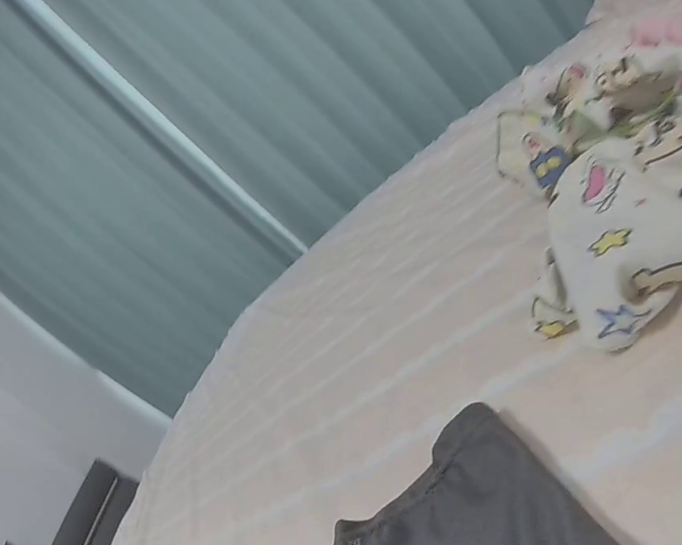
Give me the range from the camera to the spot at pixel (444, 479). Tell me briefly.
20.8 cm.
Say which is more distant from the camera: the spot at pixel (601, 264) or the spot at pixel (509, 316). Tell me briefly.
That's the spot at pixel (509, 316).
What margin of depth does the spot at pixel (263, 334) have over the spot at pixel (540, 190)? Tell me briefly.
64.5 cm, approximately.
Estimate depth: the spot at pixel (426, 359). Tell me briefly.
About 32.8 cm from the camera.
